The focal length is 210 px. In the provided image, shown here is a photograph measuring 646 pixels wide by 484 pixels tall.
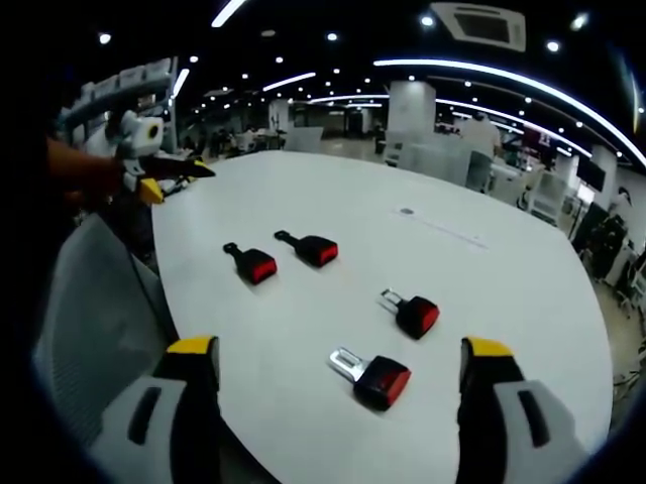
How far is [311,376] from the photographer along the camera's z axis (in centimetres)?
20.4

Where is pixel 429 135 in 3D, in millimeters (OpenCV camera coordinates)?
(621, -697, 1108)

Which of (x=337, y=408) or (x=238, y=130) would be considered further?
(x=238, y=130)

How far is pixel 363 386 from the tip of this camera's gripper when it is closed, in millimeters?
92

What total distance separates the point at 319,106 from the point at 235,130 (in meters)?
2.682

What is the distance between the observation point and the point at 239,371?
0.656ft

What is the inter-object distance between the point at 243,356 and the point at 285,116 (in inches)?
282.30

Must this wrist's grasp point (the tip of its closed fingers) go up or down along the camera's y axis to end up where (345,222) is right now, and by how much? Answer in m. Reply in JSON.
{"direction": "up", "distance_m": 0.120}

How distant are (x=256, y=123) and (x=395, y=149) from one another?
4760mm

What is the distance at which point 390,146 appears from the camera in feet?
9.948

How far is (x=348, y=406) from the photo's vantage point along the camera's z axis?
0.173 m

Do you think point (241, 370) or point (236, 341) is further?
point (236, 341)

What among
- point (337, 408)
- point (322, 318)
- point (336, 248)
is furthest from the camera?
point (336, 248)

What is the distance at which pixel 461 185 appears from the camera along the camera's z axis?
3.276ft

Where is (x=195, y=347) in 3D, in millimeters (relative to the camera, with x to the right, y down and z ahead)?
(-67, 50, 80)

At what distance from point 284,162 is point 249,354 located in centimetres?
119.7

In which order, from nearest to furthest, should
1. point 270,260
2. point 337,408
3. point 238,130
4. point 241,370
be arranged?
point 337,408 → point 241,370 → point 270,260 → point 238,130

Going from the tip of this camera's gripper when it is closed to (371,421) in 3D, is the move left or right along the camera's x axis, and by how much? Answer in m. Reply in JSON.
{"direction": "right", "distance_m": 0.037}

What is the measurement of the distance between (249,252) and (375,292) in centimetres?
22.6

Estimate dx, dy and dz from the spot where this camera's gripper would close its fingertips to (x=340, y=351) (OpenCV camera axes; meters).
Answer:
(0.007, 0.064, 0.105)

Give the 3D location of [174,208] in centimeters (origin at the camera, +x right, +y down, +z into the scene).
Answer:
(-59.7, -14.3, 63.7)

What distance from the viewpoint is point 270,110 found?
5.463 metres

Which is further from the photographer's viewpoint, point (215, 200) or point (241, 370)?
point (215, 200)

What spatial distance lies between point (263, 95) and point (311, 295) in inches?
277.56

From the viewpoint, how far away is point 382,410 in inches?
6.54

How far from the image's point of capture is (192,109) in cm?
409.6

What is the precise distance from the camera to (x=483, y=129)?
5.847 feet
